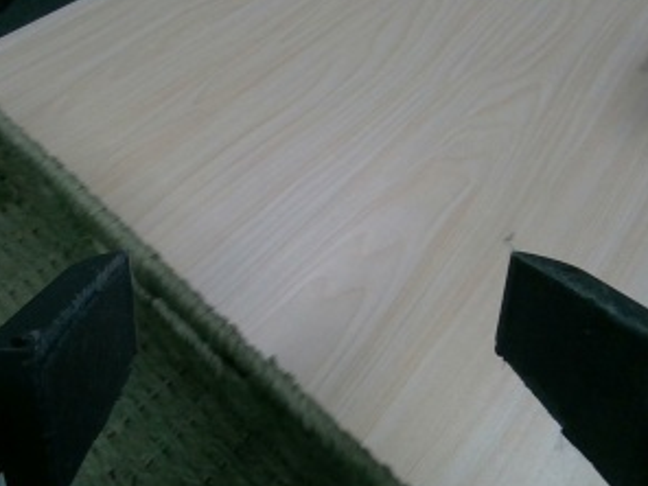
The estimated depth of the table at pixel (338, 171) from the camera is 31.9 cm.
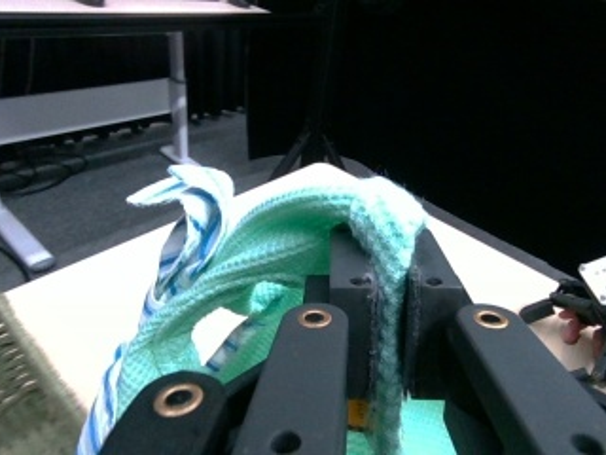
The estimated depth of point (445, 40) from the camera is 124.7 cm.
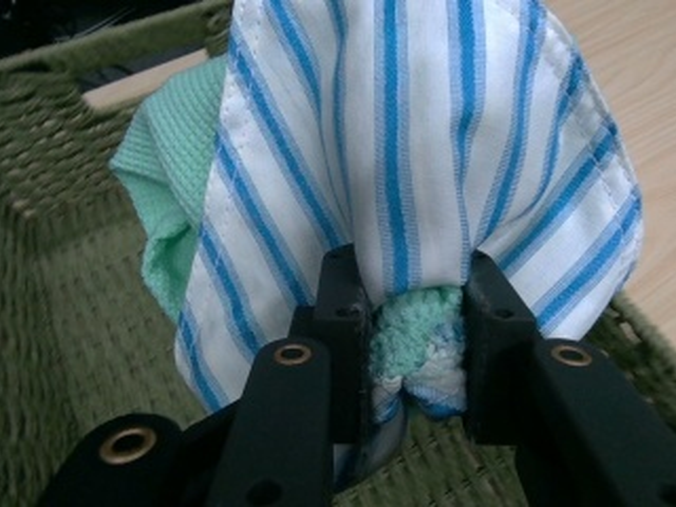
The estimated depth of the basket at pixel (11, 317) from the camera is 26.9 cm.
